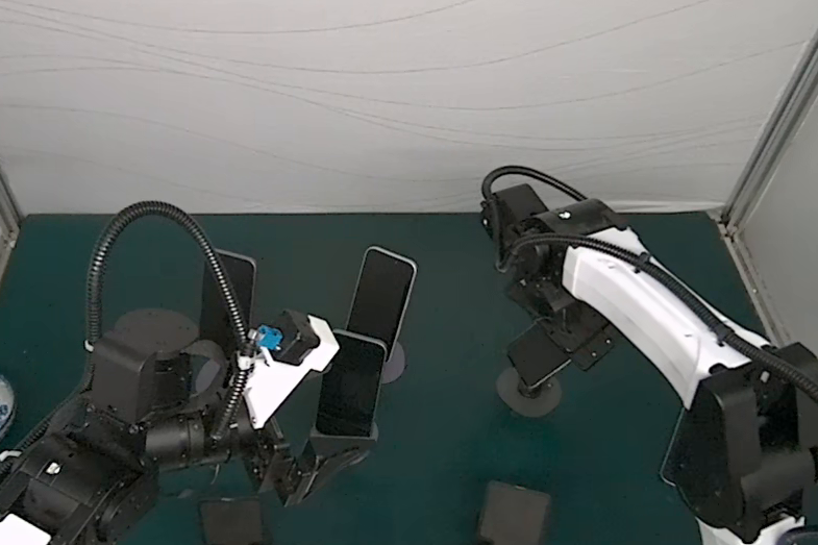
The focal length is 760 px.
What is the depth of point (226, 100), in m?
1.092
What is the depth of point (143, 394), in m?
0.512
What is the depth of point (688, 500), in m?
0.591
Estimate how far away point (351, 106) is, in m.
1.104
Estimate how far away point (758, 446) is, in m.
0.542
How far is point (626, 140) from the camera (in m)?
1.160
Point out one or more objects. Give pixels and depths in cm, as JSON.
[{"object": "back right round stand", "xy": [538, 400], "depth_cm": 103.1}, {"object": "back left phone", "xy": [227, 295], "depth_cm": 55.1}, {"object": "back centre phone", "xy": [386, 282], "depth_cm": 97.2}]
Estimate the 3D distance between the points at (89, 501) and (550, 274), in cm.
43.6
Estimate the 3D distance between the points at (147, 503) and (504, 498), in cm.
42.5
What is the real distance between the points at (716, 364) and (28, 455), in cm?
49.2
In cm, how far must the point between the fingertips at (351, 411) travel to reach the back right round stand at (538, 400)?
44.5
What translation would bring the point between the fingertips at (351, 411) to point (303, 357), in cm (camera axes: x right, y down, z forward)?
-3.6, -5.6, -9.9
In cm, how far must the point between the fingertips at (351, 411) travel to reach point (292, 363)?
12.0
